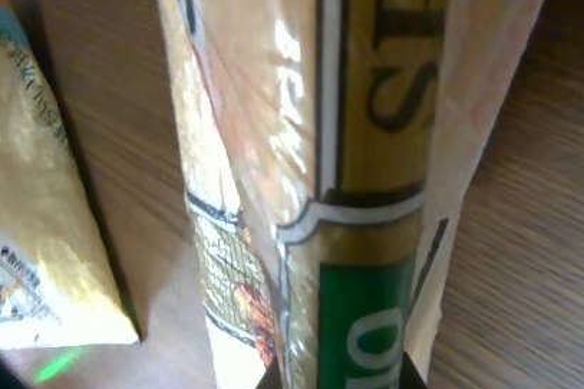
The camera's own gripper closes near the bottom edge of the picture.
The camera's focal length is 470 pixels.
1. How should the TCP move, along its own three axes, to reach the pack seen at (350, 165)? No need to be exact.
right: 0 in, then up: 2 in, then back: 1 in
